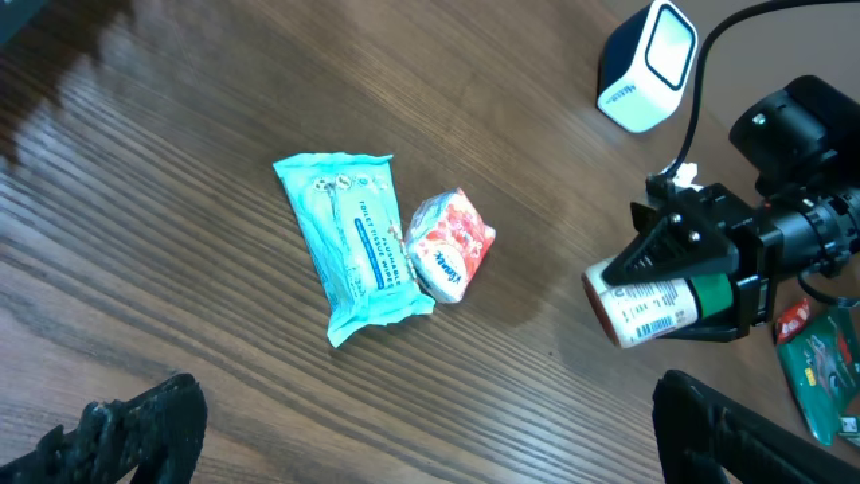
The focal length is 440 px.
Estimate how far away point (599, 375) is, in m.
0.409
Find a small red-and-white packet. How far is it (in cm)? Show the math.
Location: (449, 235)
Opposite edges: (410, 224), (480, 262)
Size in pixels = √((480 - 410)² + (262 - 224)²) = 80 px
Actual size ≈ 6.0 cm
Distance = focal length · actual size / size in pixels = 440 · 6.0 / 80 = 33.0 cm
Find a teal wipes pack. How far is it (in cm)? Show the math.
Location: (339, 186)
Opposite edges: (329, 154), (384, 324)
Size in pixels = √((384 - 329)² + (324 - 154)²) = 179 px
Actual size ≈ 11.9 cm
Distance = focal length · actual size / size in pixels = 440 · 11.9 / 179 = 29.3 cm
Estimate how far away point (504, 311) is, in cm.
36.9
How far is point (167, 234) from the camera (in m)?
0.251
